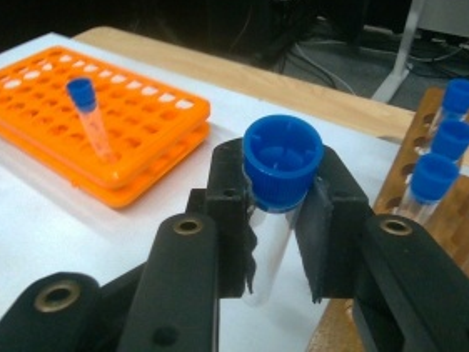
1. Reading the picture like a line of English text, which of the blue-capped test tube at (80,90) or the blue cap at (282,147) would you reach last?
The blue cap.
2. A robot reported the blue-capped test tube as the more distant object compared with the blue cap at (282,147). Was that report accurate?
Yes.
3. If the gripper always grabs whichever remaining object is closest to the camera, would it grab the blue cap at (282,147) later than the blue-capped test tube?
No.
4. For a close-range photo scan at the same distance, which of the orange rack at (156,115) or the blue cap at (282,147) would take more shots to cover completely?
The orange rack.
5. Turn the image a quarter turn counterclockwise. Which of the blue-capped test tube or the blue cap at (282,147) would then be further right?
The blue cap.
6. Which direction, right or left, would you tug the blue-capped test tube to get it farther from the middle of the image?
Left.
